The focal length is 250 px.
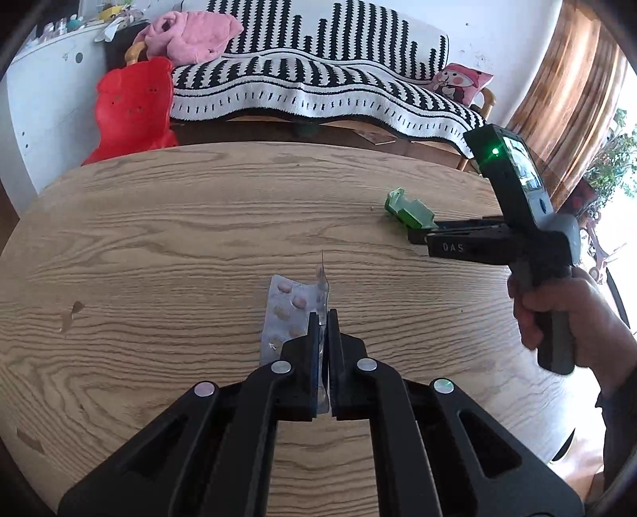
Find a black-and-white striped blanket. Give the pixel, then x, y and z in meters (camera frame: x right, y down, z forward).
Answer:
(318, 80), at (0.000, -0.638, 0.706)

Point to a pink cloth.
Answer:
[191, 31]

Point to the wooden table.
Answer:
(159,238)

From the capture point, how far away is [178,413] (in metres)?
0.051

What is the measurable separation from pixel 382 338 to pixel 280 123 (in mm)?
870

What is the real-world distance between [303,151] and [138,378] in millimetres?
354

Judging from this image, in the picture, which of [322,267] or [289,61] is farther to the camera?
[289,61]

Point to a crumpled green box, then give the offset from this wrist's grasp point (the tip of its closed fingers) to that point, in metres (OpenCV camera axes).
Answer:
(407,209), offset (0.099, -0.090, 0.126)

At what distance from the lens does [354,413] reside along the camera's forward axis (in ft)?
0.214

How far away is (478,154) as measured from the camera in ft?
0.465

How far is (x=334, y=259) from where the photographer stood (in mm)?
235

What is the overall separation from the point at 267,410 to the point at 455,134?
1.195 metres

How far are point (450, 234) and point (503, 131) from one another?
10.3 centimetres

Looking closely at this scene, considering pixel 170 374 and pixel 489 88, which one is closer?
pixel 170 374

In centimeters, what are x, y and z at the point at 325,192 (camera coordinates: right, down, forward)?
(0.9, -8.1, 29.4)

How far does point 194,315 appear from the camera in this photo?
0.176 metres

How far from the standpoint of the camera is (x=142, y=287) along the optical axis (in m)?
0.179

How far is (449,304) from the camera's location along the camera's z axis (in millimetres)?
225

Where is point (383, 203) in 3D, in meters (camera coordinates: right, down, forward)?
(0.083, -0.070, 0.302)

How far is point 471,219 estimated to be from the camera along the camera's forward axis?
0.765 feet

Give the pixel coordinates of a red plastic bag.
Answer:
(133, 107)

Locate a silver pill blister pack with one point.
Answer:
[285, 313]

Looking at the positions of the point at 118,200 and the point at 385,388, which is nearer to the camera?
the point at 385,388
